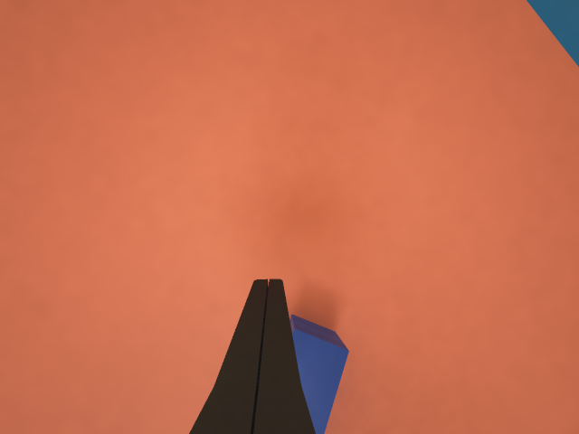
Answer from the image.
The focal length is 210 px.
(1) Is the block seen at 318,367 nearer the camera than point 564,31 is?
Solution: yes
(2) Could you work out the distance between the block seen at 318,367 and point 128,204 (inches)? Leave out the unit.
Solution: 9.0
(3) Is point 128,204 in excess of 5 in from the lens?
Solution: yes
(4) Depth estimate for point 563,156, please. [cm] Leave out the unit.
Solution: 24.3
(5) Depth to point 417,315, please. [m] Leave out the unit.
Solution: 0.205
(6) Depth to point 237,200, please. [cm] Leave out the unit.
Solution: 21.8
